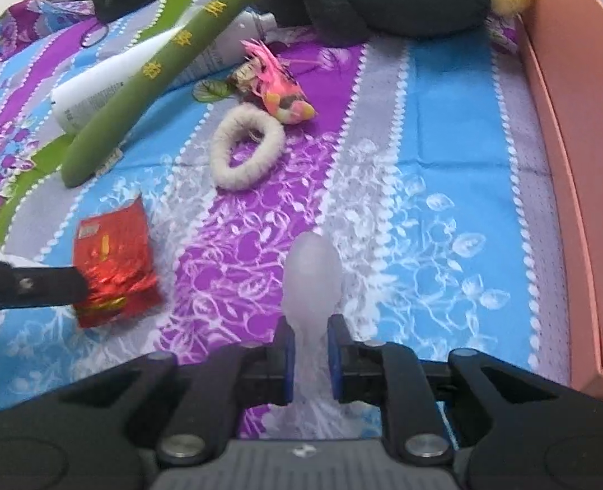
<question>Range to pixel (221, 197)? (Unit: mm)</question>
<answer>About 274 millimeters</answer>
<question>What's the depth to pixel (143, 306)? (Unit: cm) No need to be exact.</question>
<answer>About 22 centimeters</answer>
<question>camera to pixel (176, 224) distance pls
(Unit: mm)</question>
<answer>About 269 millimeters</answer>
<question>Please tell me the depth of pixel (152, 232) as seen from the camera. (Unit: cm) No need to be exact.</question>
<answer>About 27 centimeters</answer>
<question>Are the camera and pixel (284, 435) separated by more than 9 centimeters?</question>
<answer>Yes</answer>
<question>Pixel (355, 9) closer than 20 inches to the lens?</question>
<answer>Yes</answer>
